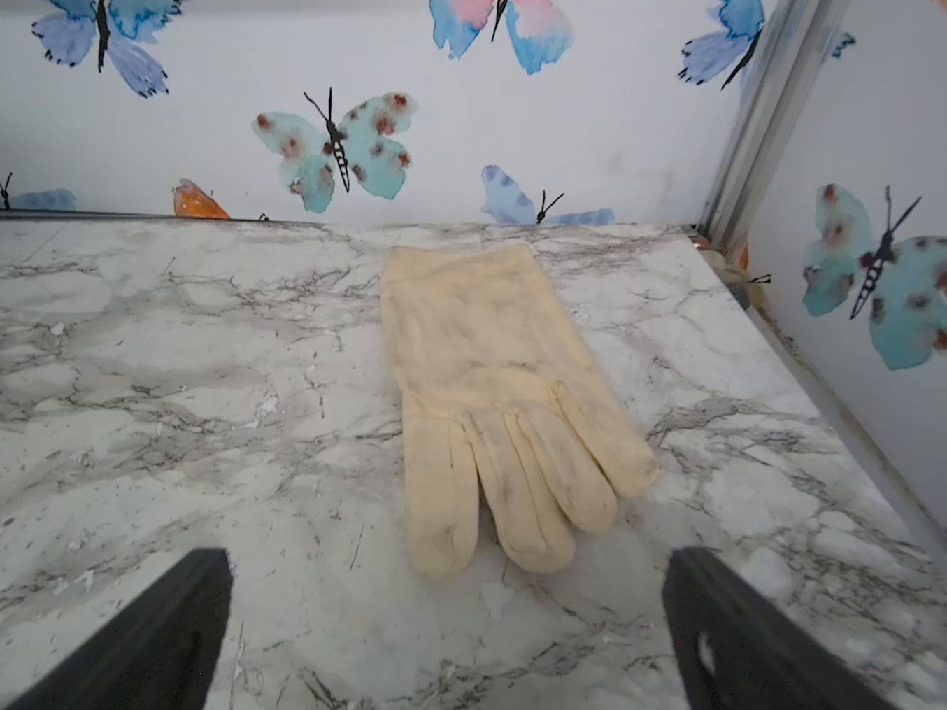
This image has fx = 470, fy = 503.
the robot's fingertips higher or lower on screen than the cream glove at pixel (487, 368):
lower
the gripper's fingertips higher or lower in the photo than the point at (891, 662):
higher
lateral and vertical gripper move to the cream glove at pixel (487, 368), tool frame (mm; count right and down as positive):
[30, 74]
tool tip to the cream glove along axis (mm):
188
